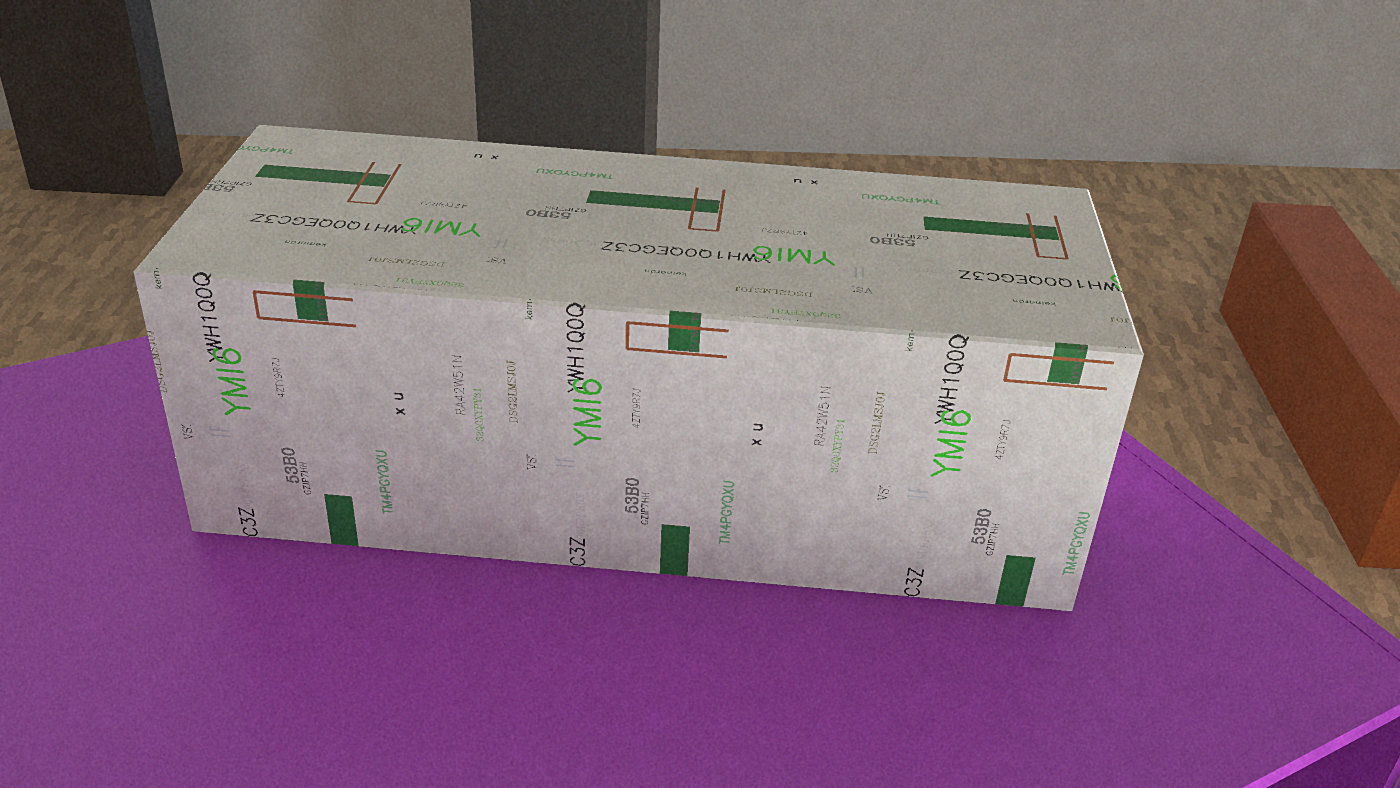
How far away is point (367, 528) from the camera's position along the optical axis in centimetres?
31.8

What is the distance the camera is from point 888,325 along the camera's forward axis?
277mm

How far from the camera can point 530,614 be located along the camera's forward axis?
30.7 cm

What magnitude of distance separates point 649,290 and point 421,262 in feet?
0.163

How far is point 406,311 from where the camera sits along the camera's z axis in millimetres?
283

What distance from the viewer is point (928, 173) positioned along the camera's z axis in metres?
2.894

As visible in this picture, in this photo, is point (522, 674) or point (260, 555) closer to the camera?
point (522, 674)

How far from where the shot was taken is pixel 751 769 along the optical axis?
27.4 cm

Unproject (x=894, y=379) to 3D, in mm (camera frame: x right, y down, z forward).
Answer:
(41, -3, 282)

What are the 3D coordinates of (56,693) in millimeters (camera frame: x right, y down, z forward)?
(-134, 62, 282)

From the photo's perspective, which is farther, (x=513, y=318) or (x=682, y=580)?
(x=682, y=580)

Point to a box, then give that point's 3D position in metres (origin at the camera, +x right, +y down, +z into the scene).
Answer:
(645, 363), at (-0.011, -0.006, 0.285)

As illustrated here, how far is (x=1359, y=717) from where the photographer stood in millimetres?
293

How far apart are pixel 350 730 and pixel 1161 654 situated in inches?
7.02

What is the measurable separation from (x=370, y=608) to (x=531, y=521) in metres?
0.041

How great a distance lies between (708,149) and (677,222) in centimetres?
268.0

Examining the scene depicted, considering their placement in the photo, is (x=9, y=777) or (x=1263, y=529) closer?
(x=9, y=777)

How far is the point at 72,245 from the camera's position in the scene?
2.487 metres
